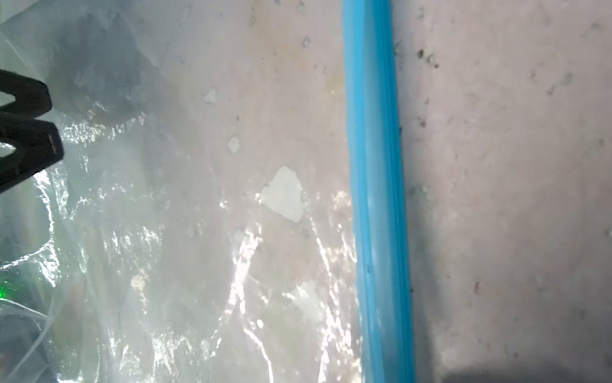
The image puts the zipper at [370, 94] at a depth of 9.6cm.
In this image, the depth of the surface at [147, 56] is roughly 18.7cm.
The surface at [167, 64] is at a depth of 17.5cm.
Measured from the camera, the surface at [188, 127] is 16.6cm away.
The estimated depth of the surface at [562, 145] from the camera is 7.1cm.
